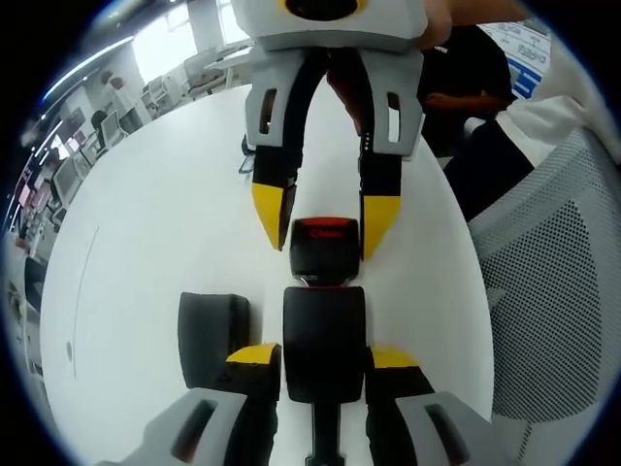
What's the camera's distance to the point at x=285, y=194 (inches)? Approximately 4.7 inches
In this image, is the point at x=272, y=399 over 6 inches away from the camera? Nope
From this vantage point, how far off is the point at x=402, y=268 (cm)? Approximately 16.0 centimetres
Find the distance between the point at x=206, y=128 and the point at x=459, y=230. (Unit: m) Approximately 0.417 metres
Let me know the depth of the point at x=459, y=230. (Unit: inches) Approximately 6.9 inches
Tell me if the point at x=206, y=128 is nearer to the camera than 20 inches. Yep
